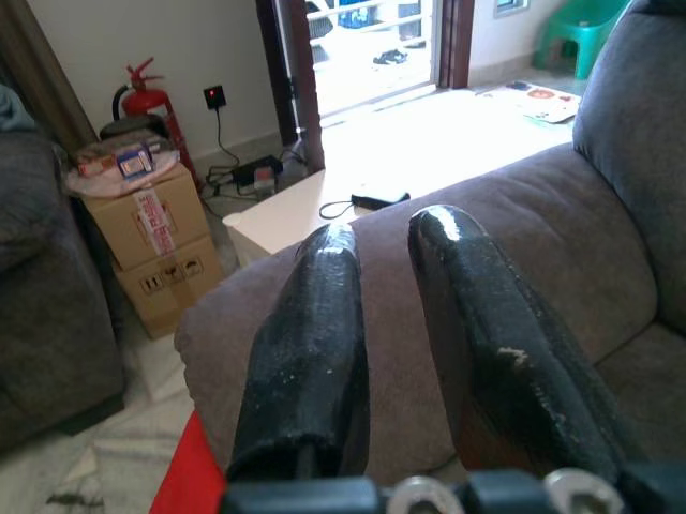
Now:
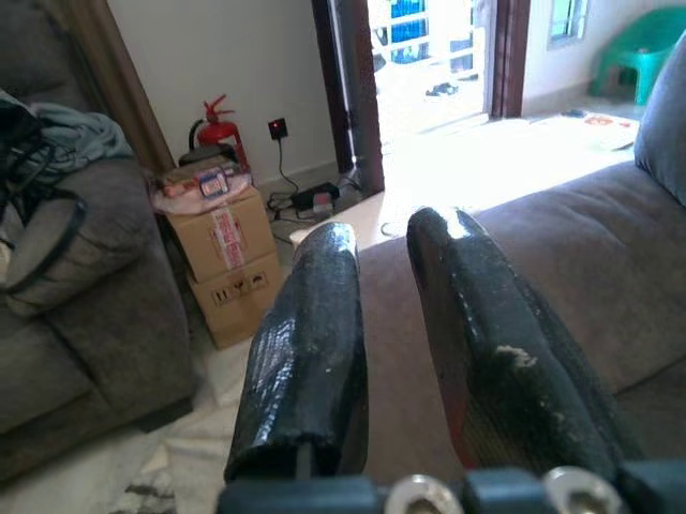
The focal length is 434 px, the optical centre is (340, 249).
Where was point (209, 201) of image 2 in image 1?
[130, 182]
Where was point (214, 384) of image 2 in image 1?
[148, 378]
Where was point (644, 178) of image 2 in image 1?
[582, 163]
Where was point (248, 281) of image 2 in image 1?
[181, 266]
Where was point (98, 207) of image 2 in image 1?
out of view
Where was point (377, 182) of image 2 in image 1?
[317, 157]
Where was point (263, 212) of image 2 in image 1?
[193, 192]
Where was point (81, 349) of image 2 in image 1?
out of view
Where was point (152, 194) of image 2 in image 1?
[64, 173]
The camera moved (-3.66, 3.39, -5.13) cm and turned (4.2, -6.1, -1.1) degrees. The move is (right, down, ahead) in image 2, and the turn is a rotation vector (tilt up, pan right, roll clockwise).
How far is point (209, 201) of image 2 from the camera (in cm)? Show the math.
Same point in image 1: (130, 182)
Lens distortion: small
With the camera's turn undone = (130, 182) rotated by (-4.2, 6.1, 1.1) degrees = (187, 213)
Parallax in x = 187 - 209 = -22 px
Pixels from centre = 187 - 340 = -153 px
Depth = (focal length * move right - pixels from centre * move ahead) / parallax = (434 * (-3.66) - (-153) * (-5.13)) / (-22) = (-1588.44 - 784.89) / (-22) = -2373.33 / (-22) = 107.9 cm
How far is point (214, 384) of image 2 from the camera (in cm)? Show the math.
Same point in image 1: (148, 378)
Lens distortion: small
With the camera's turn undone = (148, 378) rotated by (-4.2, 6.1, 1.1) degrees = (194, 404)
Parallax in x = 194 - 214 = -20 px
Pixels from centre = 194 - 340 = -146 px
Depth = (focal length * move right - pixels from centre * move ahead) / parallax = (434 * (-3.66) - (-146) * (-5.13)) / (-20) = (-1588.44 - 748.98) / (-20) = -2337.42 / (-20) = 116.9 cm
